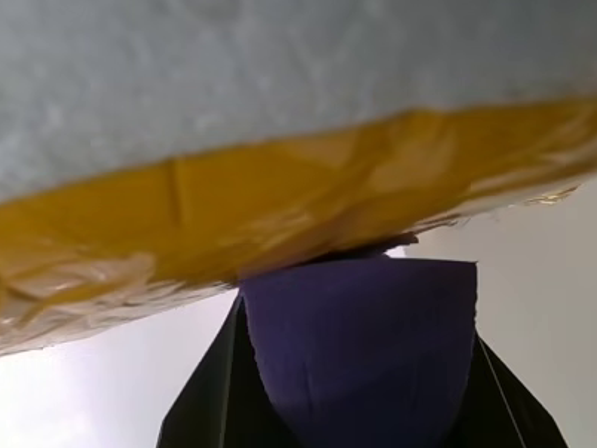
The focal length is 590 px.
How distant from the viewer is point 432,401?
0.215 feet

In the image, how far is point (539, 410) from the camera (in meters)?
0.069

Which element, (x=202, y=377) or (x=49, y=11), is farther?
(x=202, y=377)

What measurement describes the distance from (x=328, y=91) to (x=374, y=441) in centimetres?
3.9

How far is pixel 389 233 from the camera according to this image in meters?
0.063

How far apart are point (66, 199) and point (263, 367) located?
0.090ft

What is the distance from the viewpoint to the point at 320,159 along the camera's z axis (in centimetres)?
5.7

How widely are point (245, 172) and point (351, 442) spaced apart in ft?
0.108

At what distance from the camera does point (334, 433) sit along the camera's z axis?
0.216 feet

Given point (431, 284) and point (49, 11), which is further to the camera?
point (431, 284)

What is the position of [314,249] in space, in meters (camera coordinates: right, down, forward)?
(0.002, 0.003, 0.062)

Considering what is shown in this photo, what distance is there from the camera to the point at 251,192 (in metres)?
0.059

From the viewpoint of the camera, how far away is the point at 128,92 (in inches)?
1.92

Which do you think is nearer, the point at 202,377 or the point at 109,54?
the point at 109,54

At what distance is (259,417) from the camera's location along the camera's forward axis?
2.53 inches

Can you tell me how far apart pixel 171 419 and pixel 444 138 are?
42 millimetres

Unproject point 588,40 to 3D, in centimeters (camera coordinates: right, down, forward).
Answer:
(2.4, -1.5, 5.0)

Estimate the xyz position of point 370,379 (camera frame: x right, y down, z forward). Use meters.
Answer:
(0.008, 0.017, 0.065)

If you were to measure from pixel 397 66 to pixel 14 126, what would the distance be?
33 millimetres

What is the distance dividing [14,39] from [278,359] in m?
0.040

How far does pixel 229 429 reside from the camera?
61mm
